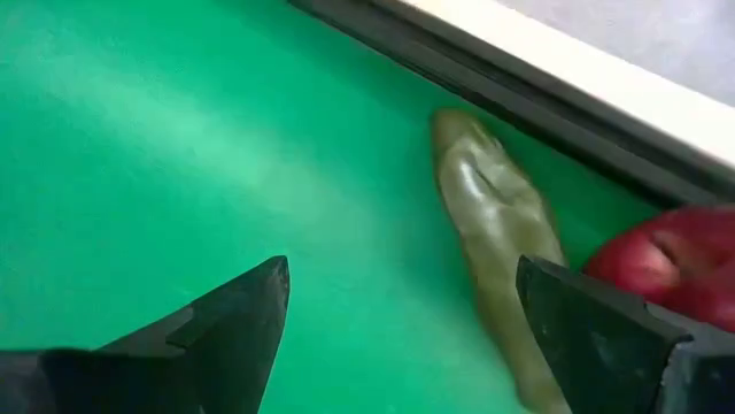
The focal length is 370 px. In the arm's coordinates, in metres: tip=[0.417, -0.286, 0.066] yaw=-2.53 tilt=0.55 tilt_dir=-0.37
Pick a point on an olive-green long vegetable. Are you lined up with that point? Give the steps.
Olive-green long vegetable: pixel (492, 225)
Where the gripper would land: (443, 261)
Gap right in the picture ≈ 0.021 m
Gap up in the picture ≈ 0.014 m
Picture right, in the arm's axes = (cos(yaw), sin(yaw)) = (cos(-2.53), sin(-2.53)) = (-0.819, -0.574)
Picture up, in the arm's axes = (-sin(yaw), cos(yaw)) = (0.574, -0.819)
Move = gap right × picture right + gap up × picture up = 0.021 × (-0.819, -0.574) + 0.014 × (0.574, -0.819) = (-0.009, -0.024) m
New position = tip + move = (0.417, -0.286) + (-0.009, -0.024) = (0.408, -0.310) m
Length of the move = √((-0.009)² + (-0.024)²) = 0.026 m
Lined up (within 0.02 m)? 0.026 ≥ 0.02, so no
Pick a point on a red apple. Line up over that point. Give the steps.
Red apple: pixel (672, 267)
Where the gripper would land: (443, 261)
Gap right in the picture ≈ 0.069 m
Gap up in the picture ≈ 0.002 m
Picture right, in the arm's axes = (cos(yaw), sin(yaw)) = (cos(-2.53), sin(-2.53)) = (-0.819, -0.574)
Picture up, in the arm's axes = (-sin(yaw), cos(yaw)) = (0.574, -0.819)
Move = gap right × picture right + gap up × picture up = 0.069 × (-0.819, -0.574) + 0.002 × (0.574, -0.819) = (-0.055, -0.041) m
New position = tip + move = (0.417, -0.286) + (-0.055, -0.041) = (0.362, -0.327) m
Length of the move = √((-0.055)² + (-0.041)²) = 0.069 m
Lined up already (within 0.02 m)? 0.069 ≥ 0.02, so no
